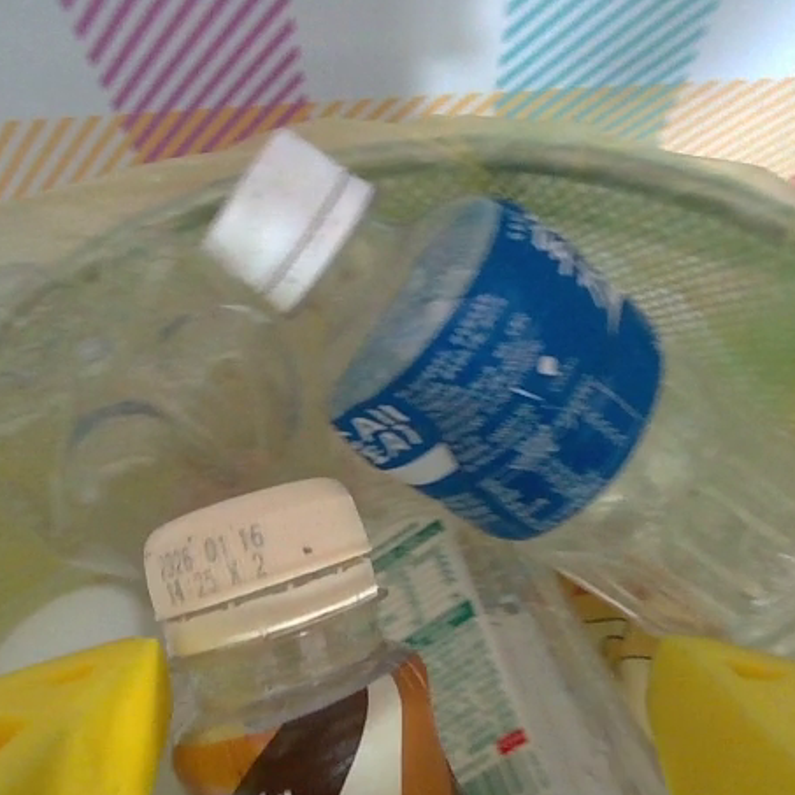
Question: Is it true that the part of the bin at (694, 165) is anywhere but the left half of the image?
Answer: Yes.

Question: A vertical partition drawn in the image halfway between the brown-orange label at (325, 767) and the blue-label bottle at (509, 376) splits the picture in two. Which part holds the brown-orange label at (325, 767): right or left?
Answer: Left.

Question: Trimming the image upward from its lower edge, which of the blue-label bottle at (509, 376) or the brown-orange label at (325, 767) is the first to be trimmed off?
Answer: The brown-orange label.

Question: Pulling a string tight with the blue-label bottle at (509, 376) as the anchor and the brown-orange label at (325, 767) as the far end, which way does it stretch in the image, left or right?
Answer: Left.

